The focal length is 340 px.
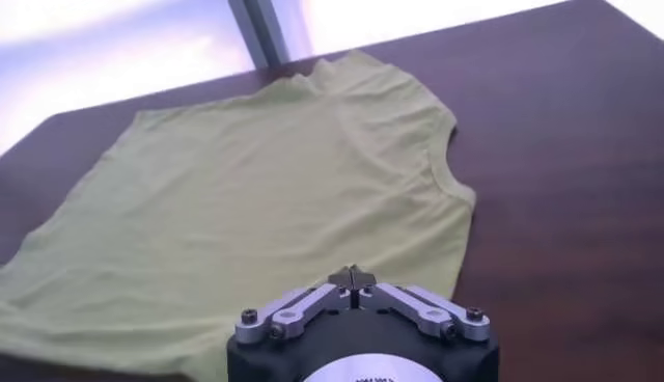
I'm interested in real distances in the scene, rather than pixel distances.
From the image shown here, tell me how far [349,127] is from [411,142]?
101 mm

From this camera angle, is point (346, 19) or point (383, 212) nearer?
point (383, 212)

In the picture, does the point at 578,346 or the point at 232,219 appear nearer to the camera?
the point at 578,346

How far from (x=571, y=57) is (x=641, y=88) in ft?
0.348

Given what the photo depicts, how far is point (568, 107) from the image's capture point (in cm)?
40.5

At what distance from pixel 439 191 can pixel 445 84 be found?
0.717 ft

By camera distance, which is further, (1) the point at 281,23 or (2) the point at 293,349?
(1) the point at 281,23

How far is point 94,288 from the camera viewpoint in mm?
396

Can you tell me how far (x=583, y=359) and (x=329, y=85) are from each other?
0.503 meters

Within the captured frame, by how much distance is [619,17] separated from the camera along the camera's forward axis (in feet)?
1.690

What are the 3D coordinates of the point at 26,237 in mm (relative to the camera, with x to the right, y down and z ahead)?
(-452, 59, 495)

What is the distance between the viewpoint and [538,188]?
33.9 centimetres

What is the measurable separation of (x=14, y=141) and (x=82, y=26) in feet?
1.772

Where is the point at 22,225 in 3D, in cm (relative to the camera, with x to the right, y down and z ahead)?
(-49.7, 4.6, 53.8)

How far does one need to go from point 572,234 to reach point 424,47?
428mm

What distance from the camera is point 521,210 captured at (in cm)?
32.6

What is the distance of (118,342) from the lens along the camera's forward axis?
336mm

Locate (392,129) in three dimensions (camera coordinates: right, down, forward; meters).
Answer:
(0.077, -0.090, 0.457)

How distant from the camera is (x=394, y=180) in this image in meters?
0.392

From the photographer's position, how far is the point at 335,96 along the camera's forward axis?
1.830ft

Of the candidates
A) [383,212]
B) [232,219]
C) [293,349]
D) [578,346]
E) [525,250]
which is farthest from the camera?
[232,219]

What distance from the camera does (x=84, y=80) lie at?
94.3cm

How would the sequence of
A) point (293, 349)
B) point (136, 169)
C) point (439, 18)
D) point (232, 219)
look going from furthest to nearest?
point (439, 18), point (136, 169), point (232, 219), point (293, 349)
